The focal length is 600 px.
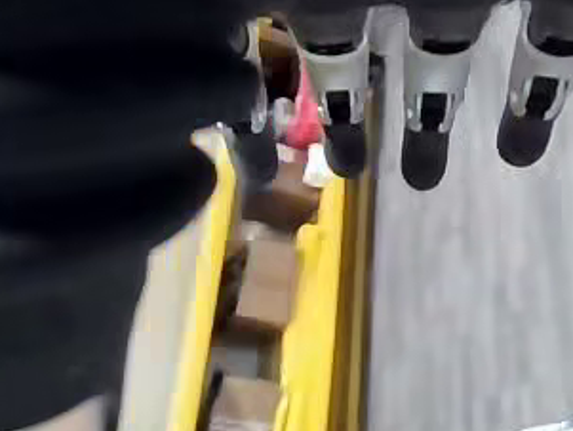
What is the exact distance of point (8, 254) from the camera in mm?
74

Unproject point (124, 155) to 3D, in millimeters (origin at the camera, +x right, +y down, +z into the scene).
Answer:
(-18, -7, 69)

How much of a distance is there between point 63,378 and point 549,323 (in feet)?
3.087

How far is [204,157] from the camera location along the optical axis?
8.1 centimetres

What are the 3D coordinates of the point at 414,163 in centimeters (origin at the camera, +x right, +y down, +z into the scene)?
(4.0, -1.6, 18.6)

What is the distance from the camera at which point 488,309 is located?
1.038m

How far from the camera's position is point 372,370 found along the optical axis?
53.06 inches

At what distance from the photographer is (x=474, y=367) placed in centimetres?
103.4

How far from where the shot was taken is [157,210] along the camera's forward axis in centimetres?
7.7

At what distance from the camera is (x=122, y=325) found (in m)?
0.107

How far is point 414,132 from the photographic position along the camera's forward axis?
17.2cm

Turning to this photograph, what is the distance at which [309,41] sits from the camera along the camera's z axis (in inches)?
5.69

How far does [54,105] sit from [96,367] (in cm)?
6.1

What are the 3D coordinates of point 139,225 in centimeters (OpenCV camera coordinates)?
(-1.8, 0.1, 7.7)
